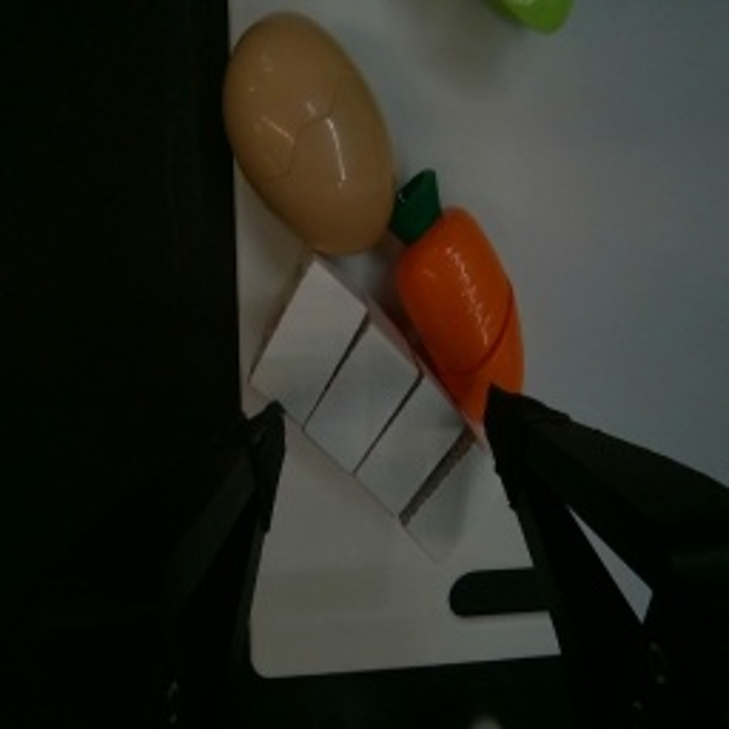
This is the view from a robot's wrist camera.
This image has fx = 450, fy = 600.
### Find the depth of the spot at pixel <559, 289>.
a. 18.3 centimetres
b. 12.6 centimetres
a. 18.3 centimetres

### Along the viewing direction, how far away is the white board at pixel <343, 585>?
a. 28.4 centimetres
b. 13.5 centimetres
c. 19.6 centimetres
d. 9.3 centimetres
c. 19.6 centimetres

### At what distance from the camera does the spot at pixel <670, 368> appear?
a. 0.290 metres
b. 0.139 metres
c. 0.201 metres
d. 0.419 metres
c. 0.201 metres

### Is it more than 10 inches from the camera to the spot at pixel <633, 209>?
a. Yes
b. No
b. No

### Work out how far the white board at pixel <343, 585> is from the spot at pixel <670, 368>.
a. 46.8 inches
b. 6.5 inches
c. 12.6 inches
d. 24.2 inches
b. 6.5 inches

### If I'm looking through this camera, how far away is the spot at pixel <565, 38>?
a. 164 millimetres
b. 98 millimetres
a. 164 millimetres

